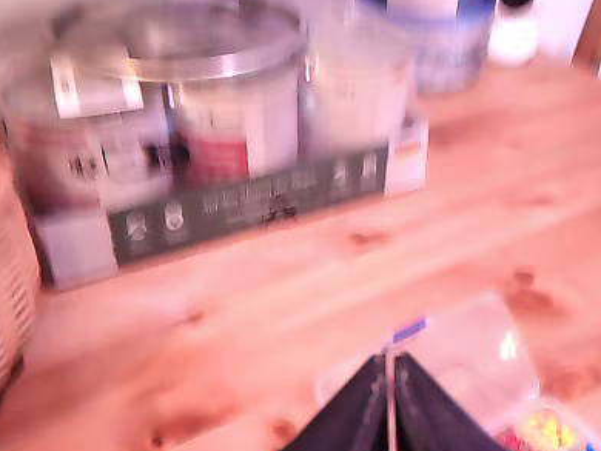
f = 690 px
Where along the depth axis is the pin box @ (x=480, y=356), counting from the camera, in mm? 425 mm.
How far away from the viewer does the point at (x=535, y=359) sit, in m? 0.422 m.
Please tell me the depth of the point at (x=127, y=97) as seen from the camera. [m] 0.453 m.
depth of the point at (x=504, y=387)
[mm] 403 mm.
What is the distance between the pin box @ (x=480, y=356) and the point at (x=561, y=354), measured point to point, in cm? 5.2 cm.
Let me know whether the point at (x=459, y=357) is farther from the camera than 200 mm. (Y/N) Y.
